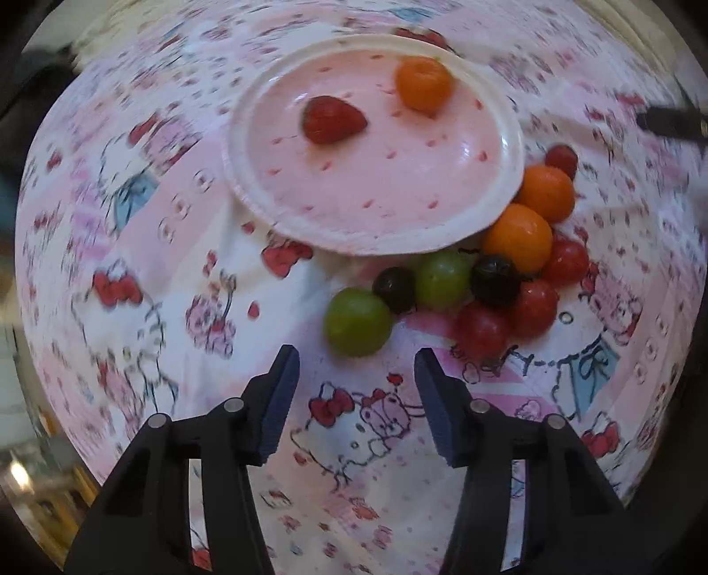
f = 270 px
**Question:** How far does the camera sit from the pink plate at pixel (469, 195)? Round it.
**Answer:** 15 cm

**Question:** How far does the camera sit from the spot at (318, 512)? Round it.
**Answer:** 12 cm

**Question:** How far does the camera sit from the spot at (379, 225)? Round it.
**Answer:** 15 cm

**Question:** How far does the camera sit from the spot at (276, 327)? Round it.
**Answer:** 13 cm

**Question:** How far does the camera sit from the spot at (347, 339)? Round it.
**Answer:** 12 cm

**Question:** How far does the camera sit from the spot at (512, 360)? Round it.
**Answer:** 13 cm

